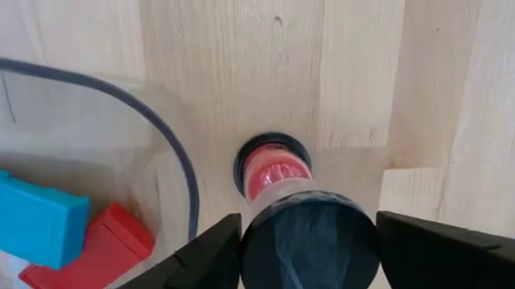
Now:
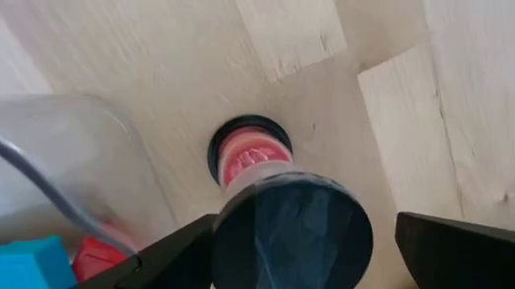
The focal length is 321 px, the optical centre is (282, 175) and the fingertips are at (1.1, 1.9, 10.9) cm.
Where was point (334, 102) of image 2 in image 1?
[357, 183]
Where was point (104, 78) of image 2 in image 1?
[191, 88]
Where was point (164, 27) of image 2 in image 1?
[257, 71]
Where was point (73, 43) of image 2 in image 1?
[182, 52]
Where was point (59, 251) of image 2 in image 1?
[85, 212]
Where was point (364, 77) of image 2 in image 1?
[389, 174]
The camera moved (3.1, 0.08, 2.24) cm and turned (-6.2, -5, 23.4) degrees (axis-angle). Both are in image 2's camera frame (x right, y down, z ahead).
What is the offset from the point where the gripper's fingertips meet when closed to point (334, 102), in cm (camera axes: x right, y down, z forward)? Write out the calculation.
Match in image 1: (357, 183)
Lens distortion: small
With the camera's turn undone = (357, 183) rotated by (6.2, 5, -23.4) degrees = (377, 112)
Shift in x = 377 − 334 = 43 px
Pixels from centre = 377 − 282 = 95 px
Depth = (focal length × move right − pixels from centre × move ahead) ÷ shift = (321 × 3.1 − 95 × 2.24) ÷ 43 = (995.1 − 212.8) ÷ 43 = 782.3 ÷ 43 = 18.2 cm
Right of the camera = (x − centre x) × depth ÷ focal length = (334 − 282) × 18.2 ÷ 321 = 2.9 cm
Down from the camera = (y − centre y) × depth ÷ focal length = (102 − 175) × 18.2 ÷ 321 = -4.1 cm
Offset = (right, down, depth) − fingertips = (2.9, -4.1, 18.2) − (1.1, 1.9, 10.9) = (1.8, -6.0, 7.3) cm
Between the fingers? no
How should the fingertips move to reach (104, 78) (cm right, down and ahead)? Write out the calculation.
Match in image 1: (191, 88)
Lens distortion: small
With the camera's turn undone = (191, 88) rotated by (6.2, 5, -23.4) degrees = (184, 92)
Shift in x = 184 − 104 = 80 px
Pixels from centre = 184 − 282 = -98 px
Depth = (focal length × move right − pixels from centre × move ahead) ÷ shift = (321 × 3.1 − (-98) × 2.24) ÷ 80 = (995.1 − (-219.52)) ÷ 80 = 1214.62 ÷ 80 = 15.2 cm
Right of the camera = (x − centre x) × depth ÷ focal length = (104 − 282) × 15.2 ÷ 321 = -8.4 cm
Down from the camera = (y − centre y) × depth ÷ focal length = (78 − 175) × 15.2 ÷ 321 = -4.6 cm
Offset = (right, down, depth) − fingertips = (-8.4, -4.6, 15.2) − (1.1, 1.9, 10.9) = (-9.5, -6.5, 4.3) cm
Between the fingers? no
